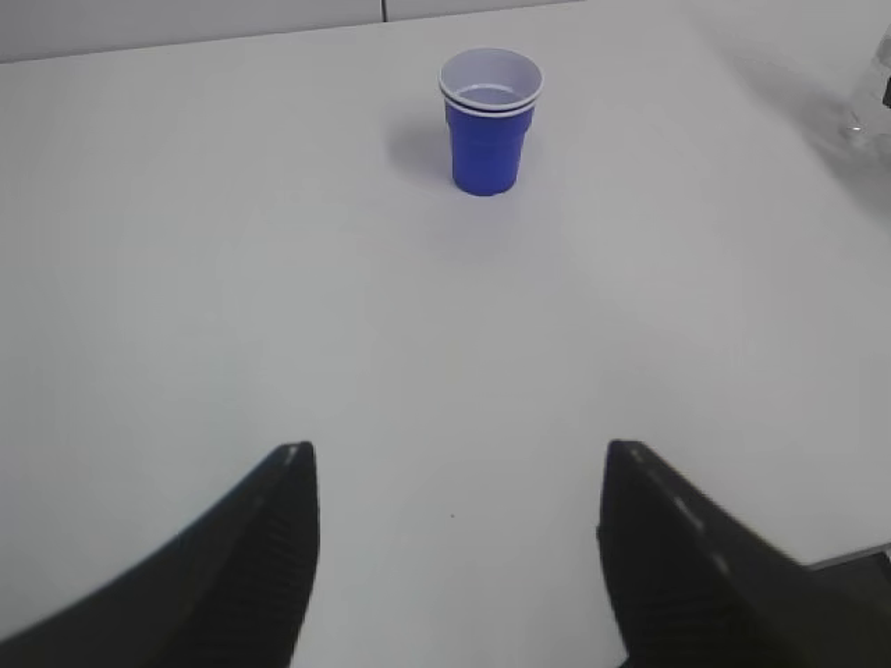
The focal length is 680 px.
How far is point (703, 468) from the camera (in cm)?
38.5
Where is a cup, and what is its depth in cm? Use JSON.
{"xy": [490, 86], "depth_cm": 51.4}
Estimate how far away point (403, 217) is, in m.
0.51
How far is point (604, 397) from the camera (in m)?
0.41
